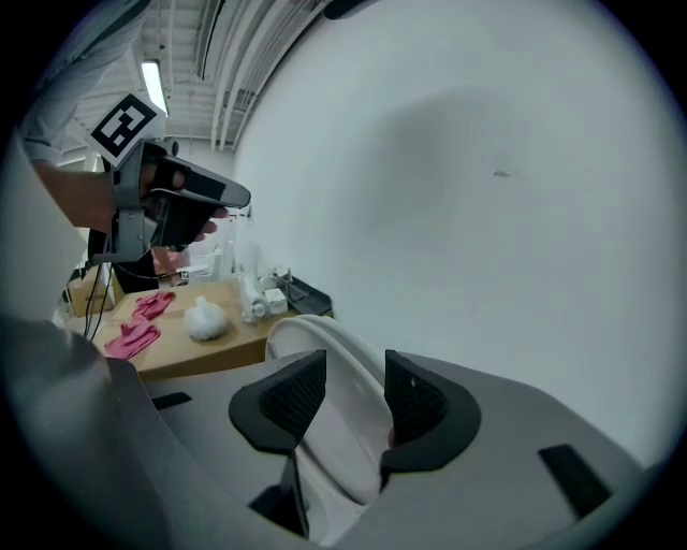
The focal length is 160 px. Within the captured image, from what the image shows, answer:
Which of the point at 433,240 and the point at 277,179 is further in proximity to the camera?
the point at 277,179

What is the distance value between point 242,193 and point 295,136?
2.296ft

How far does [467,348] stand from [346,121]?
2.050 feet

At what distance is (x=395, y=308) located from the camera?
33.6cm

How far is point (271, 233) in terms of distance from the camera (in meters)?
0.87

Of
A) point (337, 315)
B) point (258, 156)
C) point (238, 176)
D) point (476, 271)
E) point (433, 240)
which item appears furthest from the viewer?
point (238, 176)

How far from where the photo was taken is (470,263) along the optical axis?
0.725ft

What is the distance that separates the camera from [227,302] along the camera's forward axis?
521mm

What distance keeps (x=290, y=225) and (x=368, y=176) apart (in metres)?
0.44

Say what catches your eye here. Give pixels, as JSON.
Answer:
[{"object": "white seat", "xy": [335, 377]}]

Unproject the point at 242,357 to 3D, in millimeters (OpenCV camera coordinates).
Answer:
(-267, 209, 336)

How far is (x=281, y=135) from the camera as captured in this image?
27.95 inches

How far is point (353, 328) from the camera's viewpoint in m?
0.45

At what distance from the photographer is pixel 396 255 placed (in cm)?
32.2

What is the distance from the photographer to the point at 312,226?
0.54 meters

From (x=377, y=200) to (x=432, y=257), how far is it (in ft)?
0.57

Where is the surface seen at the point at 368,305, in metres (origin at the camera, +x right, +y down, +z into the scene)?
(0.048, 0.079, 0.394)

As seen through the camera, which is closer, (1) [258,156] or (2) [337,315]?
(2) [337,315]
